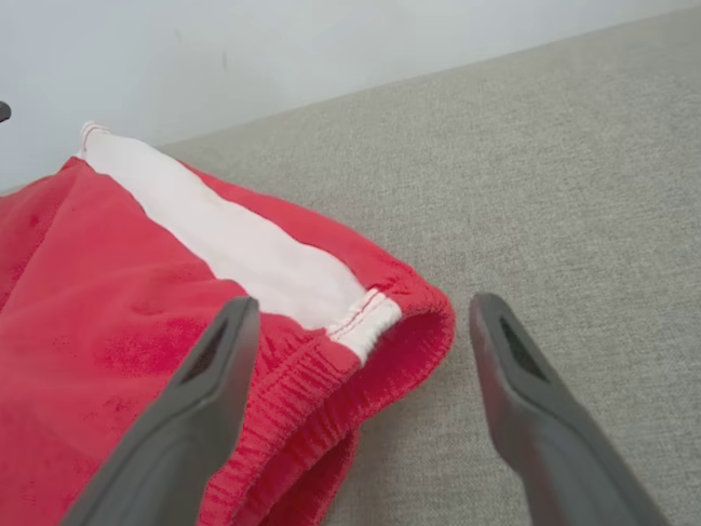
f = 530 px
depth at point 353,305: 6.1 inches
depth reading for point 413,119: 12.4 inches
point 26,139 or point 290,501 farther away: Point 26,139
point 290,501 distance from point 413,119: 9.1 inches
